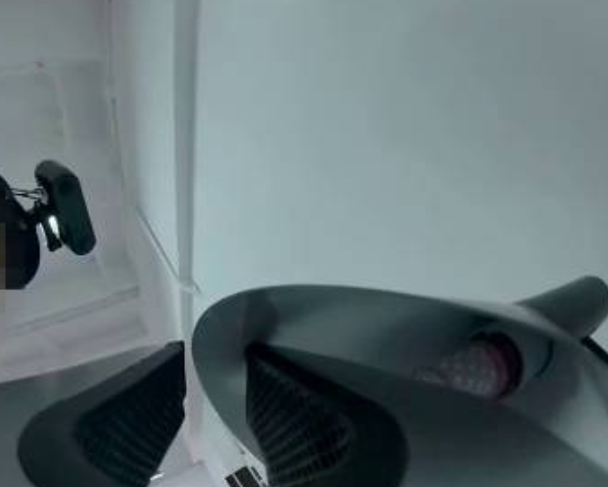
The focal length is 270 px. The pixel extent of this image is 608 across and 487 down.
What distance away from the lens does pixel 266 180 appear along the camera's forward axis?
0.590m

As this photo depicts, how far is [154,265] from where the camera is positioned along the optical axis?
1.520 meters

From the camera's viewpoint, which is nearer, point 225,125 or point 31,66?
point 225,125

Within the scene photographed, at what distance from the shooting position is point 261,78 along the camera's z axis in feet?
1.612

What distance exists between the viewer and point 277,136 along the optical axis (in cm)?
52.2

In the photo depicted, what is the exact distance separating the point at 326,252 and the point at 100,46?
60.36 inches

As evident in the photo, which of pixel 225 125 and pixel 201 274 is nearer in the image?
pixel 225 125

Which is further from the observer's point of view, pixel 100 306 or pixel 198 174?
pixel 100 306

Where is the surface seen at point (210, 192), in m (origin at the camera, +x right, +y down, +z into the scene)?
(-0.283, -0.156, 0.798)

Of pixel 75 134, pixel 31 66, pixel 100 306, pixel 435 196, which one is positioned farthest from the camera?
pixel 100 306

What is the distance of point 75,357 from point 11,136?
119.42 inches

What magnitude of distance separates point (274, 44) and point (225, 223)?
51.5 cm

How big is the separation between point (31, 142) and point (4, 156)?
19.6cm

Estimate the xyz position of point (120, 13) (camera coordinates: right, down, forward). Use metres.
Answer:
(-0.731, -1.011, 0.750)

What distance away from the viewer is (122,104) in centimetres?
107.4

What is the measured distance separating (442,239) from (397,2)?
1.019 feet

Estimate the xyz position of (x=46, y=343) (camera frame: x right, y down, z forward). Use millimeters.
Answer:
(-2845, 1296, 2176)

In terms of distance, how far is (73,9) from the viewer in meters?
0.709

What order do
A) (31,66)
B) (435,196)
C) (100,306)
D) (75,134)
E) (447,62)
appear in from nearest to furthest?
1. (447,62)
2. (435,196)
3. (31,66)
4. (75,134)
5. (100,306)

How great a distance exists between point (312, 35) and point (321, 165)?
220 mm

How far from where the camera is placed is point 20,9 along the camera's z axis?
0.518 meters

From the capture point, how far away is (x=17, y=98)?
79.5 cm

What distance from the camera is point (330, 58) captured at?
0.381m
